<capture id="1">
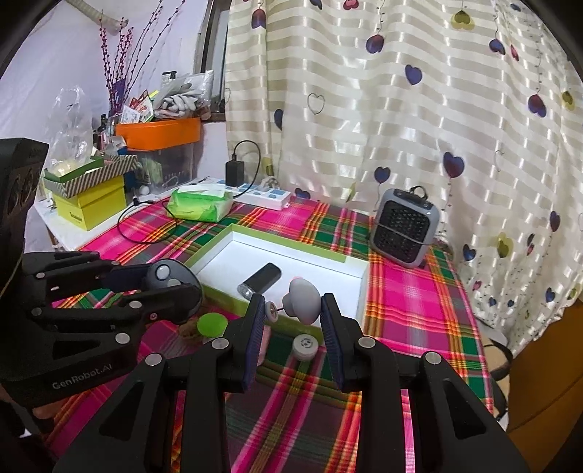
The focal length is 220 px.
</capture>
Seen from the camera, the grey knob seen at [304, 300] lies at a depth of 0.112 meters.
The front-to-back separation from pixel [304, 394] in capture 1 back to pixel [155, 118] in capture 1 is 0.255 meters.
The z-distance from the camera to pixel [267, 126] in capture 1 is 0.529 meters.
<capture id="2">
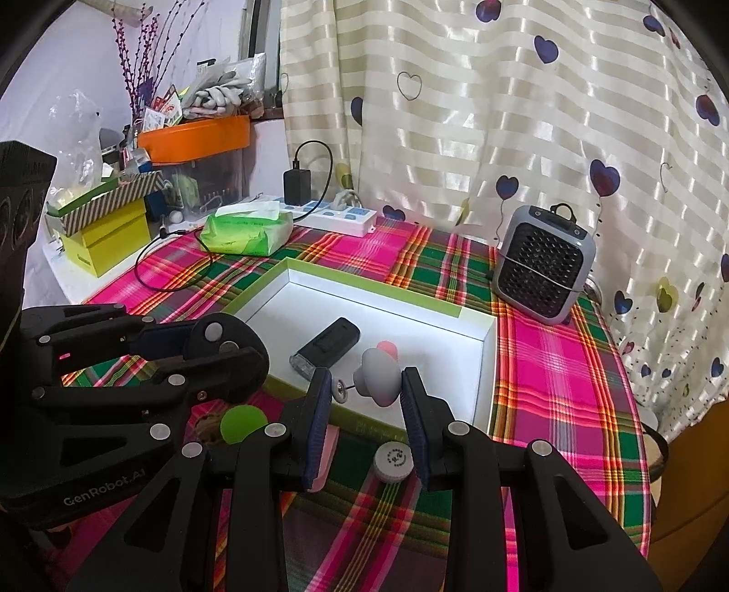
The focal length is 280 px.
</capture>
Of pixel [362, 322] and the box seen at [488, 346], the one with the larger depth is pixel [362, 322].
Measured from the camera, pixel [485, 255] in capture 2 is 0.454 meters away.
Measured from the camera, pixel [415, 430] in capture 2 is 0.085 meters away.
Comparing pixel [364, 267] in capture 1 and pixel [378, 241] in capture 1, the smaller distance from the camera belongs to pixel [364, 267] in capture 1.
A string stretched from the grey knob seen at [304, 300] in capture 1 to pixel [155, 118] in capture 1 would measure 0.612 meters.
